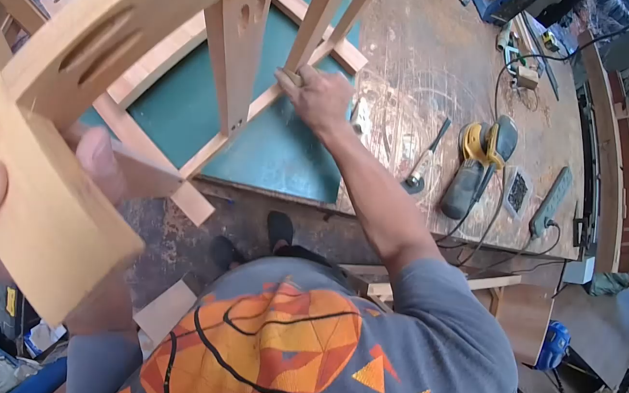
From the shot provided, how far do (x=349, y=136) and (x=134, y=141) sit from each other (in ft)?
1.180

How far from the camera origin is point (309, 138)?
0.538 m

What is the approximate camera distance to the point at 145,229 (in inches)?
49.05

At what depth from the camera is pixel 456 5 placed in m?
0.738

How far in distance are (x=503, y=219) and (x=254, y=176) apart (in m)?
0.676

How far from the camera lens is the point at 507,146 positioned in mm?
554

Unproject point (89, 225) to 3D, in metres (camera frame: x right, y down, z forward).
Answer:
(-1.160, 0.178, 1.226)

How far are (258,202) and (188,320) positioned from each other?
3.326 feet

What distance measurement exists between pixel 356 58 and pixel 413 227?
1.161 ft

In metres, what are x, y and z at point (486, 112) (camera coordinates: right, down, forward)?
(0.497, -0.219, 0.715)

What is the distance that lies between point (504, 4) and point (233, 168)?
93.8 cm

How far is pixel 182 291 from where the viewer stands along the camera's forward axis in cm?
108.4

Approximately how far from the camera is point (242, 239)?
130.6cm

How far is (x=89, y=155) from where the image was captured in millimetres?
82

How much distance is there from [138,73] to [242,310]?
1.241 feet

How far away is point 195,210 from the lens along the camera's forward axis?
1.501 ft

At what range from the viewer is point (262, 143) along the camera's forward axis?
51.7cm

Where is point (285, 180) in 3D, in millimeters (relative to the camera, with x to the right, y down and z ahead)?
(-52, -28, 525)
